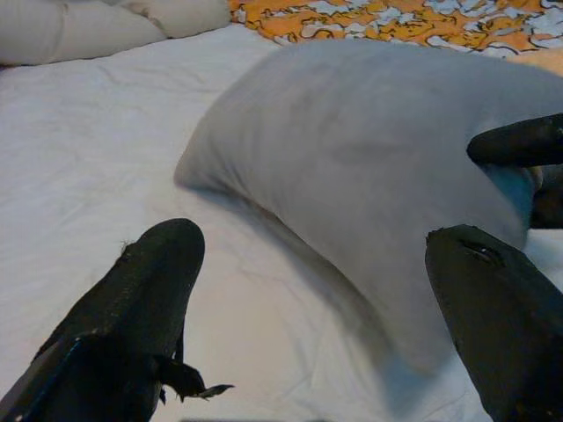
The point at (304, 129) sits 11.7 inches from the camera.
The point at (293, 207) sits 12.1 inches from the camera.
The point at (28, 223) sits 15.7 inches from the camera.
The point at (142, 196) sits 17.2 inches from the camera.
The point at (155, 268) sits 2.9 inches from the camera.
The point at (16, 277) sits 13.5 inches from the camera.
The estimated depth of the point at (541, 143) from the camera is 7.7 inches.
